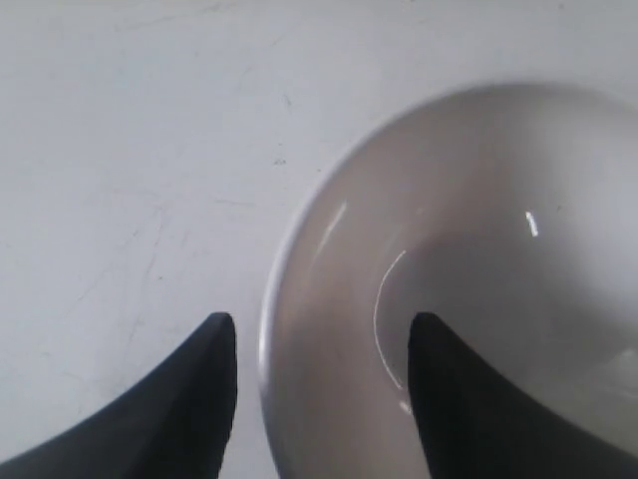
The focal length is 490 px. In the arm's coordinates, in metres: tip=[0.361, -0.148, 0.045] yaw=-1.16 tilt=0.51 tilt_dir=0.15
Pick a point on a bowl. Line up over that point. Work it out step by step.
Bowl: at (483, 214)
Spot straight below the gripper: (317, 341)
Error right in the picture ≈ 0.050 m
Error up in the picture ≈ 0.036 m
Picture right, in the arm's axes = (cos(yaw), sin(yaw)) = (cos(-1.16), sin(-1.16)) = (0.399, -0.917)
Picture up, in the arm's axes = (-sin(yaw), cos(yaw)) = (0.917, 0.399)
Move = error right × picture right + error up × picture up = 0.050 × (0.399, -0.917) + 0.036 × (0.917, 0.399) = (0.053, -0.031) m
Target = tip + move = (0.361, -0.148) + (0.053, -0.031) = (0.414, -0.179) m
Distance to move = √(0.053² + (-0.031)²) = 0.061 m
Lined up before the move (within 0.02 m)? 0.061 ≥ 0.02, so no
